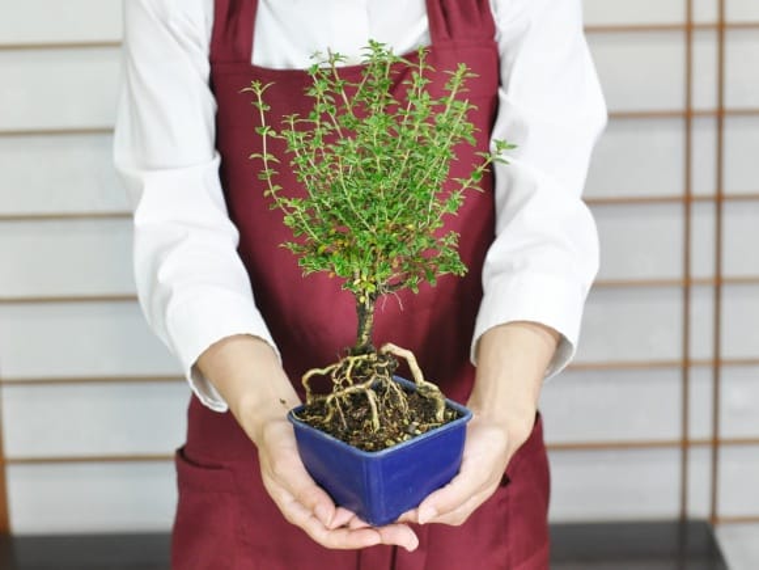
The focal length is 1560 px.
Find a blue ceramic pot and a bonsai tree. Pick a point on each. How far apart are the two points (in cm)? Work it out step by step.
Blue ceramic pot: at (382, 468), depth ≈ 114.2 cm
Bonsai tree: at (374, 219), depth ≈ 116.4 cm
Difference in the image plane ≈ 18.3 cm
Depth difference = 116.4 - 114.2 = 2.2 cm
Straight-line distance = √(difference in the image plane² + depth difference²) = √(18.3² + 2.2²) = 18.4 cm
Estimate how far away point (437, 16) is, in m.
1.509
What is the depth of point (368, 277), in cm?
118.9
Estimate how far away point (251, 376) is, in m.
1.356
